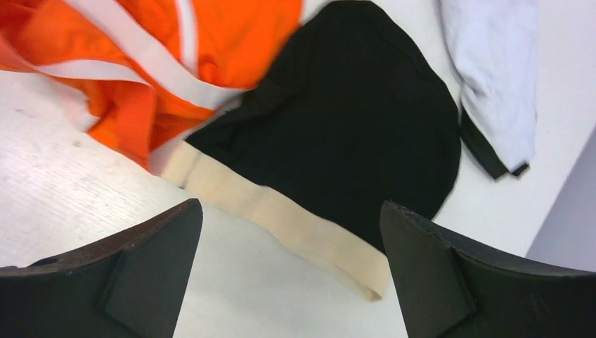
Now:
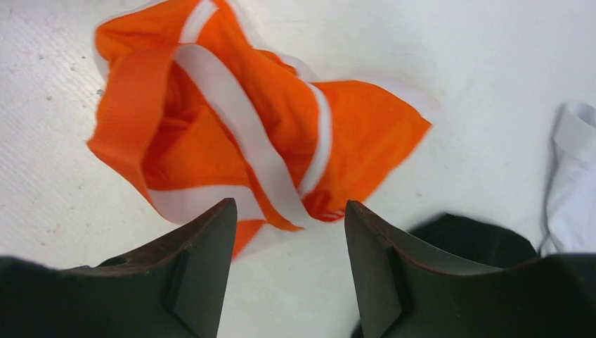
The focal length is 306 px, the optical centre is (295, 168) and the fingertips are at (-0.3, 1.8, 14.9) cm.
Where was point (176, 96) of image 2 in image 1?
out of view
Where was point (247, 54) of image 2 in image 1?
out of view
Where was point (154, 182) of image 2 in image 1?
[26, 56]
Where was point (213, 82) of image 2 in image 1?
out of view
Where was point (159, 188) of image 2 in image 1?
[32, 62]
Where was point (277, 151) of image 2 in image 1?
[147, 32]
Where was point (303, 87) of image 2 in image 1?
out of view
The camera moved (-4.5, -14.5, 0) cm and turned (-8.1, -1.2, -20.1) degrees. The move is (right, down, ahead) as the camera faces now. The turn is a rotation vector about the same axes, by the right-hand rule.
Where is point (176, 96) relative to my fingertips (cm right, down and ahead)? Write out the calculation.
Match in image 1: out of view, so can't triangulate
Estimated depth: about 17.1 cm
Right of the camera = (x - centre x) * depth / focal length = (176 - 295) * 17.1 / 306 = -6.7 cm
Down from the camera = (y - centre y) * depth / focal length = (96 - 168) * 17.1 / 306 = -4.0 cm
Offset = (right, down, depth) - fingertips = (-6.7, -4.0, 17.1) - (-0.3, 1.8, 14.9) = (-6.4, -5.8, 2.2) cm
If I closed now, would that point be between the fingertips? no
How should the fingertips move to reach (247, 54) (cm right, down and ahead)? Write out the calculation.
Match in image 1: out of view, so can't triangulate
Estimated depth: about 17.7 cm
Right of the camera = (x - centre x) * depth / focal length = (247 - 295) * 17.7 / 306 = -2.8 cm
Down from the camera = (y - centre y) * depth / focal length = (54 - 168) * 17.7 / 306 = -6.6 cm
Offset = (right, down, depth) - fingertips = (-2.8, -6.6, 17.7) - (-0.3, 1.8, 14.9) = (-2.5, -8.4, 2.8) cm
If I closed now, would that point be between the fingertips? no
